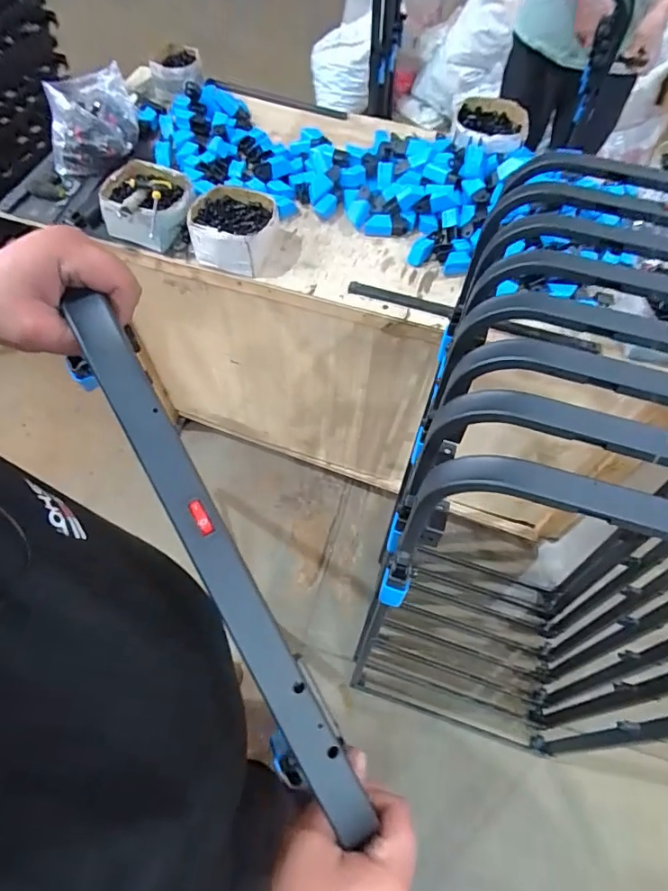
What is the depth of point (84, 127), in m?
1.069
